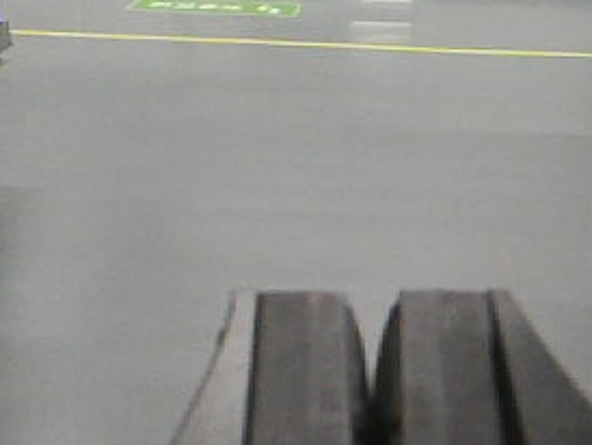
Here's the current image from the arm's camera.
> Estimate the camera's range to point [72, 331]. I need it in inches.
It's roughly 81.3 in from the lens.
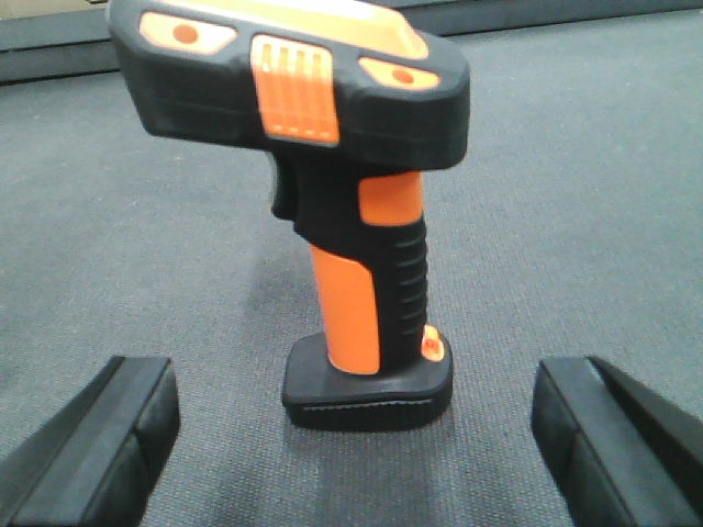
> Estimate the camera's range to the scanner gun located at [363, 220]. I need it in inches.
It's roughly 7.1 in from the lens.
